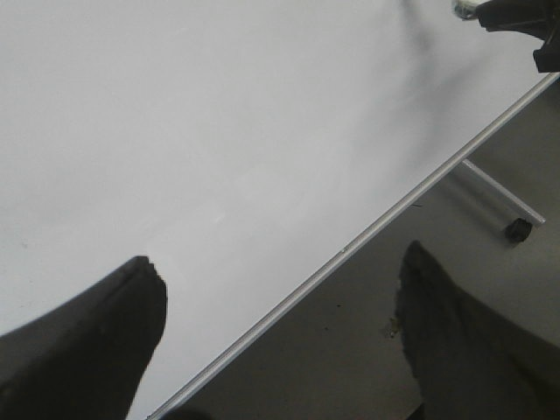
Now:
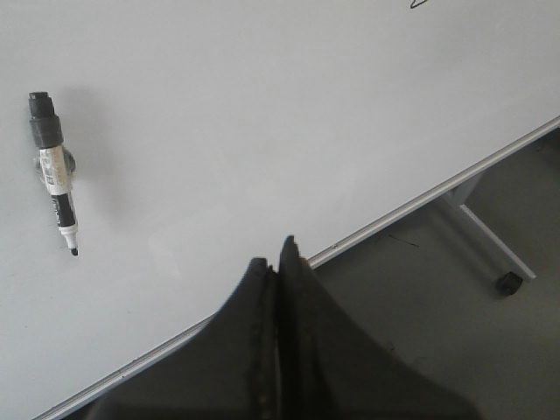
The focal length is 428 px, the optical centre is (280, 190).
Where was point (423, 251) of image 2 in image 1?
[428, 211]
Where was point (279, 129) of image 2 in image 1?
[264, 143]
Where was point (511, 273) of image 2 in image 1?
[519, 220]
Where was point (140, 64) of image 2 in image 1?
[89, 106]
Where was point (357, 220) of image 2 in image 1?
[363, 219]
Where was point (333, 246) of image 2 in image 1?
[342, 250]
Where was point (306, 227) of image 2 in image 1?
[310, 239]
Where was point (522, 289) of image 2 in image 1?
[533, 234]
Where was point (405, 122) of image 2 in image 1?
[401, 105]
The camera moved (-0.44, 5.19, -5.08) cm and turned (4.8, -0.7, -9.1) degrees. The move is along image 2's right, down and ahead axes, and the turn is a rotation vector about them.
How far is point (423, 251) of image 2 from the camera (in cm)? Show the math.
In image 1: (428, 211)
Lens distortion: small
Without the rotation = (428, 211) rotated by (-4.8, 0.7, 9.1) degrees = (427, 271)
Parallax in y = 271 - 251 = 20 px
Pixels from centre = 271 - 190 = 81 px
Depth = (focal length * move down - pixels from centre * move ahead) / parallax = (428 * 5.19 - 81 * (-5.08)) / 20 = (2221.32 - (-411.48)) / 20 = 2632.8 / 20 = 131.6 cm
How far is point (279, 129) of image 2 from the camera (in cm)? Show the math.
In image 1: (264, 143)
Lens distortion: small
Without the rotation = (264, 143) rotated by (-4.8, 0.7, 9.1) degrees = (274, 177)
Parallax in y = 177 - 129 = 48 px
Pixels from centre = 177 - 190 = -13 px
Depth = (focal length * move down - pixels from centre * move ahead) / parallax = (428 * 5.19 - (-13) * (-5.08)) / 48 = (2221.32 - 66.04) / 48 = 2155.28 / 48 = 44.9 cm
